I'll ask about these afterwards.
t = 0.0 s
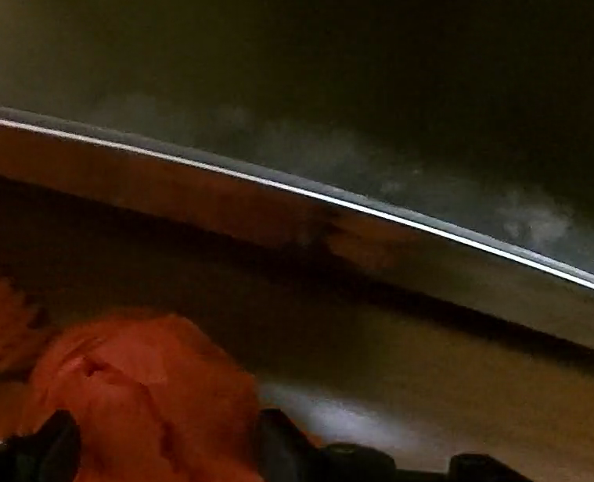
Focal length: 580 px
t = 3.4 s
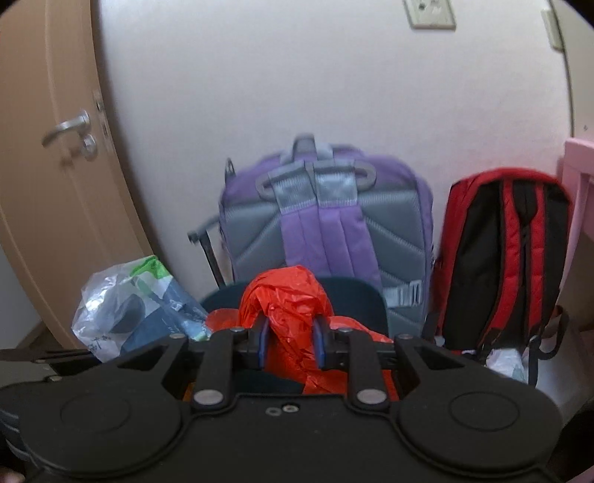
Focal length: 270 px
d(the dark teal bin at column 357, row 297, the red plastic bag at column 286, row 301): 20.9 centimeters
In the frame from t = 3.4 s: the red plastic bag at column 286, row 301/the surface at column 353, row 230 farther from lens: The surface at column 353, row 230
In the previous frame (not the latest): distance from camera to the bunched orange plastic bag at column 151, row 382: 13.6 centimeters
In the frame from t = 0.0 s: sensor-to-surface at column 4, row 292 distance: 19.2 centimeters
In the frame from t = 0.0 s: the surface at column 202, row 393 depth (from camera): 14.0 centimeters
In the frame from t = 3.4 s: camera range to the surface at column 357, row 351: 8.2 centimeters
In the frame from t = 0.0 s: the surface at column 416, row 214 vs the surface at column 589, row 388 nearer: The surface at column 416, row 214
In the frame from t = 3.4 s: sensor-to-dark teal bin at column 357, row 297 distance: 32.0 centimeters
